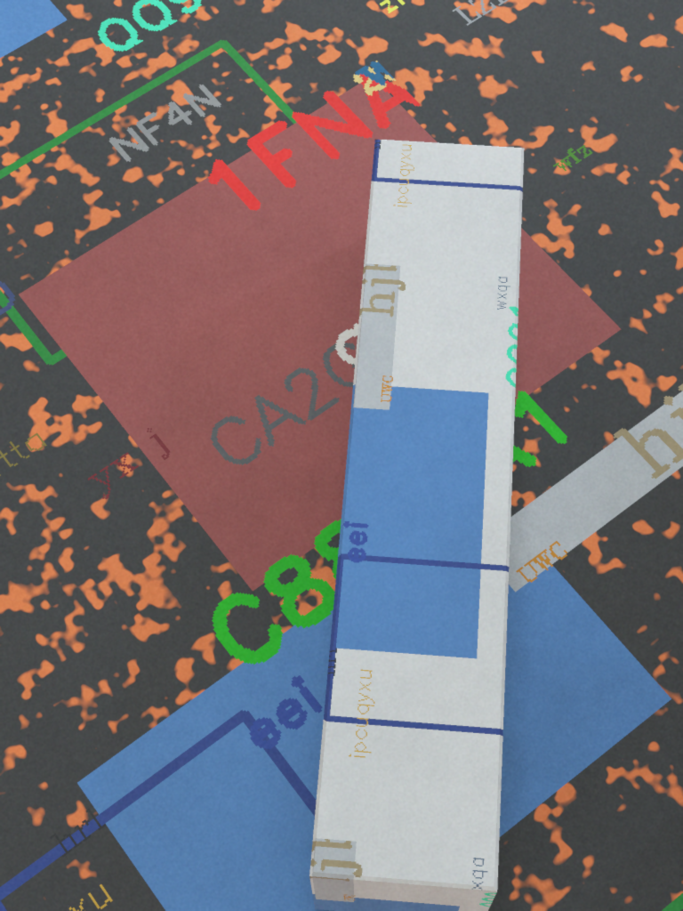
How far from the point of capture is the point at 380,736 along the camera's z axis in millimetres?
347

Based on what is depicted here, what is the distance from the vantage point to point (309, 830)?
1.263ft

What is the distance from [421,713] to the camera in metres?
0.350

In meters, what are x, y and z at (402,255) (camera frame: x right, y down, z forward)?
(0.016, -0.054, 0.404)

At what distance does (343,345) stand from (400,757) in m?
0.144

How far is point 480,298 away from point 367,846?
14.6 centimetres

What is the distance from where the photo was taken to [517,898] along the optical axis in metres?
0.377

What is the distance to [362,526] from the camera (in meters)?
0.370

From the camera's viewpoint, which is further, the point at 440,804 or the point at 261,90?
the point at 261,90

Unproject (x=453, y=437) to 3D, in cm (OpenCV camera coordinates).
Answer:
(2.8, -0.5, 38.0)

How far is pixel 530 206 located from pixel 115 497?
15.7 cm

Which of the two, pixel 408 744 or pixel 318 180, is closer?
pixel 408 744

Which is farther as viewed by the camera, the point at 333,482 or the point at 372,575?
the point at 333,482

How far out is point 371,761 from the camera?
34.5cm

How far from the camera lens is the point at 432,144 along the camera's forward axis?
1.378ft

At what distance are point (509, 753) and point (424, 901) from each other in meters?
0.054

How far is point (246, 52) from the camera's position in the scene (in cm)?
49.5
